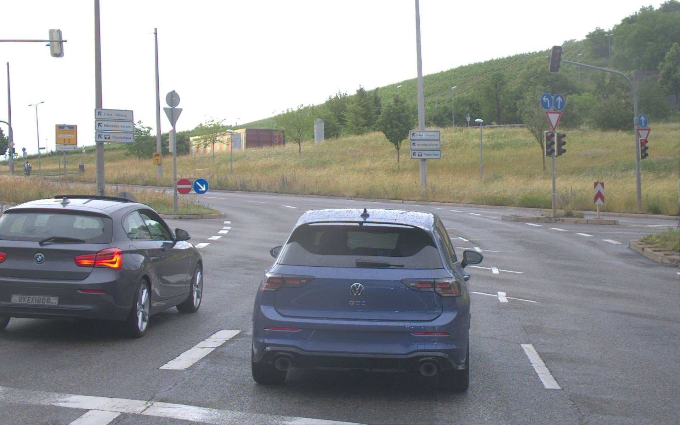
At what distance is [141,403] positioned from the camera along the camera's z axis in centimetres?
903

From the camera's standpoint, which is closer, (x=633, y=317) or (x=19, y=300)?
(x=19, y=300)

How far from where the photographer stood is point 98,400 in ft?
29.8

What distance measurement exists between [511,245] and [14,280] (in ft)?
64.8

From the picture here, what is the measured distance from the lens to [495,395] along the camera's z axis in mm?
9762

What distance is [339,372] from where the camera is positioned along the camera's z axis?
884cm

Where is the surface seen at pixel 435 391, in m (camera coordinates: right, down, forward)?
(0.73, 1.36, 9.10)

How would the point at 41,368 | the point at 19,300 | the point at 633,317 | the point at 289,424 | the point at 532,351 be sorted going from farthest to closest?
the point at 633,317
the point at 532,351
the point at 19,300
the point at 41,368
the point at 289,424

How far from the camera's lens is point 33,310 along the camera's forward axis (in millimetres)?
11745

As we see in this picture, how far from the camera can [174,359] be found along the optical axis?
11.5 metres

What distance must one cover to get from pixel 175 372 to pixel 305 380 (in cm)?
123

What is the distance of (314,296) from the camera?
9.00 metres

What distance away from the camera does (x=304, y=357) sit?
8846 mm

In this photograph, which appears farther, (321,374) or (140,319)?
(140,319)

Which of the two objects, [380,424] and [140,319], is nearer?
[380,424]

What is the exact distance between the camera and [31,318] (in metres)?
11.8

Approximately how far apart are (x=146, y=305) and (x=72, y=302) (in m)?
1.06

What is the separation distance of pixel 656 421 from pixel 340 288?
2479mm

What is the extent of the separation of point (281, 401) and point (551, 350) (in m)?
4.45

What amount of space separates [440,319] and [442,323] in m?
0.06

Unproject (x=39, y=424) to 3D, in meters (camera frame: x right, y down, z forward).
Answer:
(-1.98, 1.43, 8.07)

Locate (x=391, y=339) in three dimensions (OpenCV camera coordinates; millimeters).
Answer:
(390, 951, 8860)

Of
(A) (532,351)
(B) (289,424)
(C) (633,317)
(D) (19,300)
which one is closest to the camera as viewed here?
(B) (289,424)
